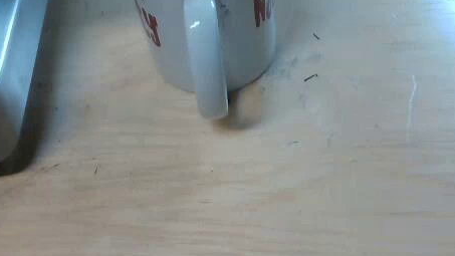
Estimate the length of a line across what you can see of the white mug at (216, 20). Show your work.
Actual span ≈ 7.6 cm
Edges: (143, 26), (274, 16)
Span in pixels = √((274 − 143)² + (26 − 16)²) = 131 px
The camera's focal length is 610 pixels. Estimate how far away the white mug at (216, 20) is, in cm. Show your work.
Distance = focal length × actual span ÷ span in pixels = 610 × 7.6 ÷ 131 = 35.4 cm
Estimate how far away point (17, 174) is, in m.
0.356
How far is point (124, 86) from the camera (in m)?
0.389
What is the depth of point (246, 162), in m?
0.347
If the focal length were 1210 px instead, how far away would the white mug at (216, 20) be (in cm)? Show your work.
Distance = focal length × actual span ÷ span in pixels = 1210 × 7.6 ÷ 131 = 70.2 cm
